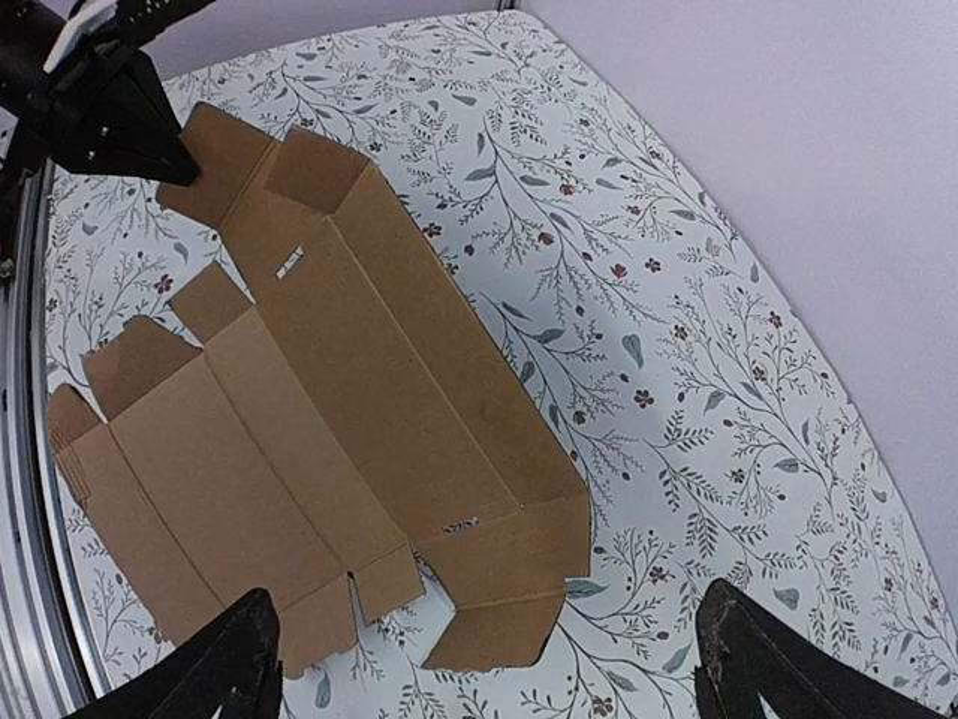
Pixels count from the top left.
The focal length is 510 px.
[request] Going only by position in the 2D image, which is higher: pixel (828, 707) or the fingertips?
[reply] the fingertips
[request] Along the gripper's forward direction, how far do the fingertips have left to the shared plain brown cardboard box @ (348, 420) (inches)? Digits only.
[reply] 7.4
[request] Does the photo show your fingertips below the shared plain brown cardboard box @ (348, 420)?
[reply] yes
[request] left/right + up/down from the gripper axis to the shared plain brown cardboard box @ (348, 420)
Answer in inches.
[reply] left by 3.1; down by 2.7
